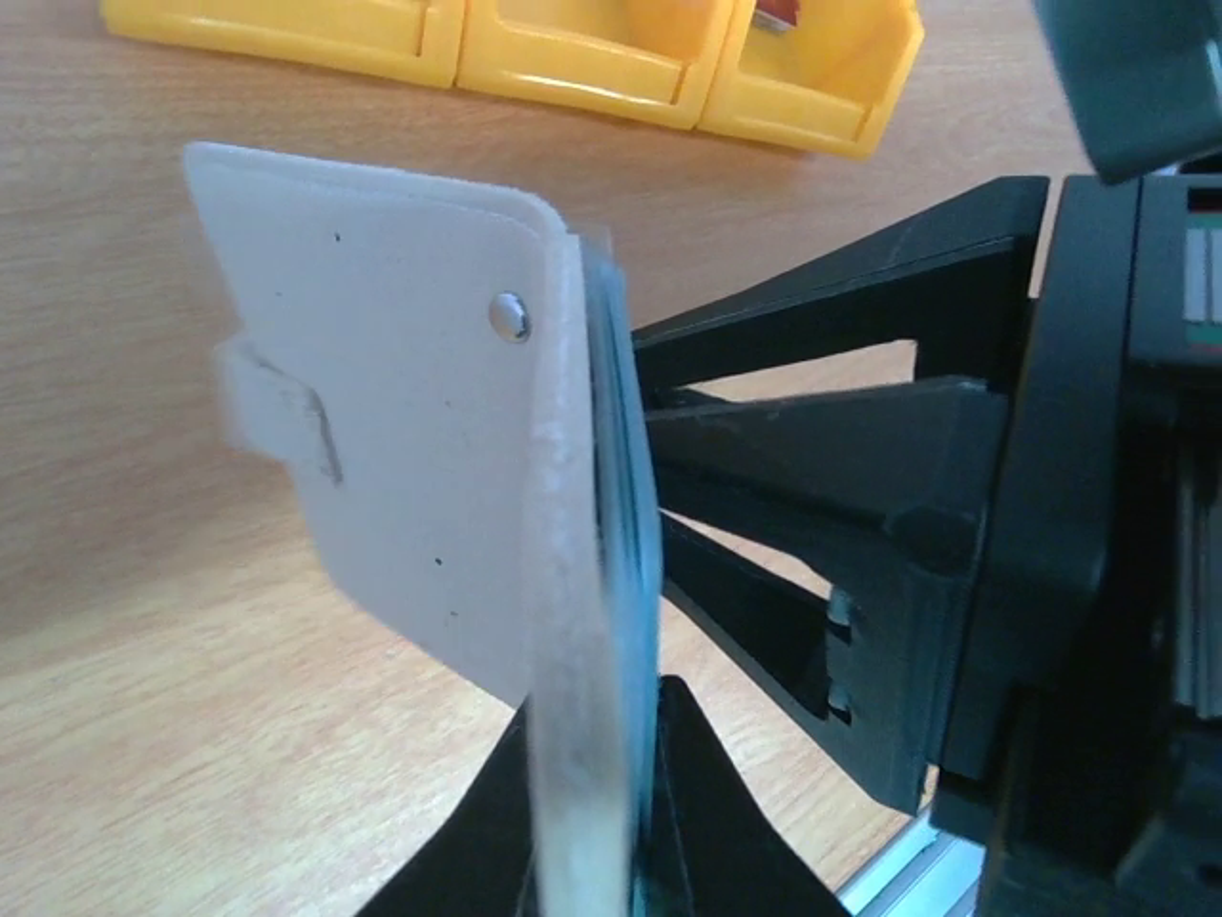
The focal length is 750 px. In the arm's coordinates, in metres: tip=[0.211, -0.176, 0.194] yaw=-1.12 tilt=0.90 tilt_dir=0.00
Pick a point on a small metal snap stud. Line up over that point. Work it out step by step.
Small metal snap stud: pixel (508, 316)
Spot straight below the gripper: (347, 707)
Error right in the image ≈ -0.021 m (measured parallel to the ground, though from here the point appears right of the landing spot)
Error up in the image ≈ 0.046 m
Image right, in the arm's axes = (cos(yaw), sin(yaw)) = (cos(-1.12), sin(-1.12)) = (0.436, -0.900)
Image up, in the arm's axes = (-sin(yaw), cos(yaw)) = (0.900, 0.436)
Move = error right × image right + error up × image up = -0.021 × (0.436, -0.900) + 0.046 × (0.900, 0.436) = (0.032, 0.039) m
Goal = tip + move = (0.211, -0.176) + (0.032, 0.039) = (0.243, -0.137) m
Length of the move = √(0.032² + 0.039²) = 0.050 m
Already lined up (within 0.02 m)? 0.050 ≥ 0.02, so no
